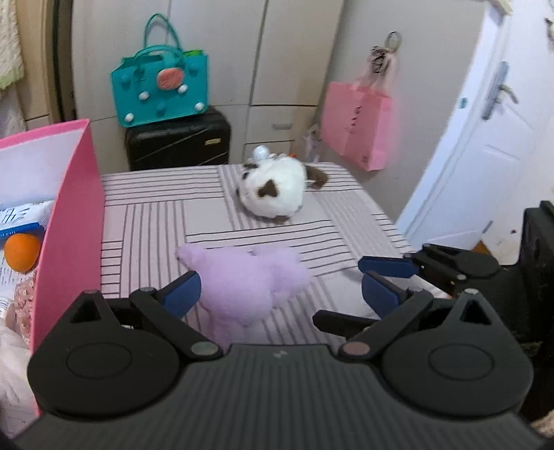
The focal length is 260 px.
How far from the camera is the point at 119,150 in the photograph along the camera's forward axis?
0.86m

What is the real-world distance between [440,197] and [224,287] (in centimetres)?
89.1

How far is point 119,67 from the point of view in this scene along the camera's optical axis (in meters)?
0.56

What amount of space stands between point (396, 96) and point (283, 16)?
528mm

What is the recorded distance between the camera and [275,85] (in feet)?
3.28

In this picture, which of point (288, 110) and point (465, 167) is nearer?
point (465, 167)

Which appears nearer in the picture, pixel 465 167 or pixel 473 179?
pixel 465 167

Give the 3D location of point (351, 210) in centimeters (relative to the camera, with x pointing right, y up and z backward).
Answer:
(10.3, 0.4, -36.0)

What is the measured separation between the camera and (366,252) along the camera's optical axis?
302mm

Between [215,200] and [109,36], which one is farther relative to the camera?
[109,36]

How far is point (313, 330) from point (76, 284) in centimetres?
19.9

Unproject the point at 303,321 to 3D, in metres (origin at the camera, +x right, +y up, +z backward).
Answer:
(0.022, -0.098, -0.220)

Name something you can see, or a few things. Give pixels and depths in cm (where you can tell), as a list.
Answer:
- orange ball (23, 252)
- striped table (215, 218): 29.6 cm
- pink bag (357, 128): 85.2 cm
- teal bag (161, 83): 61.5 cm
- white door (485, 138): 66.9 cm
- purple plush toy (246, 280): 21.0 cm

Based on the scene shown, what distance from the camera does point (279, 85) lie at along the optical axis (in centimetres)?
100.8

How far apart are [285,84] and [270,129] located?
224 mm

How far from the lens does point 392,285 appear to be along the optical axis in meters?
0.11

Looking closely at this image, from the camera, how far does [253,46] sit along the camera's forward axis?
0.84 meters

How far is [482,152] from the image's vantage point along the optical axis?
2.332 ft
